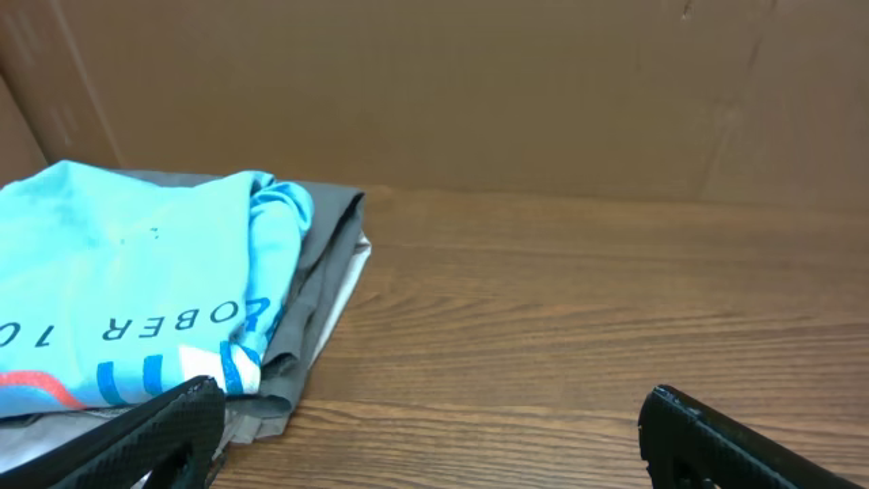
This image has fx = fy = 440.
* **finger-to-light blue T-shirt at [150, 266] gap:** 231 mm
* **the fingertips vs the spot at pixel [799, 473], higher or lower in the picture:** higher
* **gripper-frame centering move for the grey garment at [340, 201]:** left 86 mm, then down 65 mm
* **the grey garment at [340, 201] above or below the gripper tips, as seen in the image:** above
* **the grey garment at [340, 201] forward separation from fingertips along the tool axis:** 298 mm
